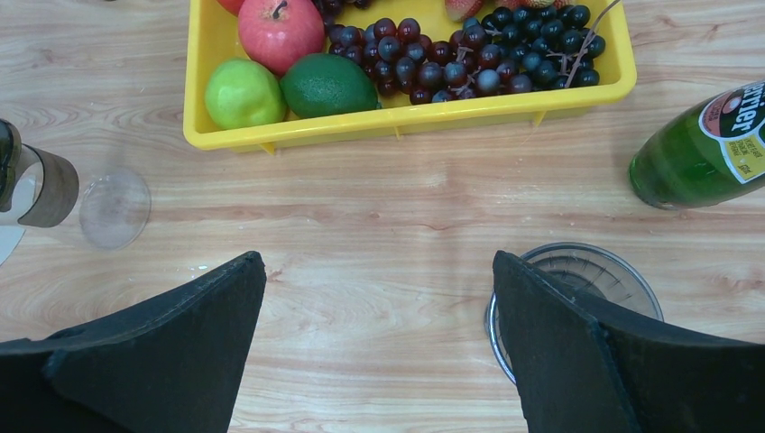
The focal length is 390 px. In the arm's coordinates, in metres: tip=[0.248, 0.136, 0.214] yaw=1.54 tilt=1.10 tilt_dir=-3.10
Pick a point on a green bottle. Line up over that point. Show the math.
Green bottle: at (696, 166)
Going straight down, the gripper lands at: (409, 283)
Offset right in the picture ~ 0.198 m
Offset up in the picture ~ 0.069 m
Picture right, in the arm's axes = (cos(yaw), sin(yaw)) = (cos(1.54), sin(1.54)) = (0.031, 1.000)
Picture up, in the arm's axes = (-sin(yaw), cos(yaw)) = (-1.000, 0.031)
Move = offset right * picture right + offset up * picture up = 0.198 * (0.031, 1.000) + 0.069 * (-1.000, 0.031) = (-0.063, 0.200) m
New position = tip + move = (0.248, 0.136) + (-0.063, 0.200) = (0.185, 0.336) m
Length of the move = sqrt((-0.063)**2 + 0.200**2) = 0.210 m
Lined up before the move (within 0.02 m)? 0.210 >= 0.02, so no
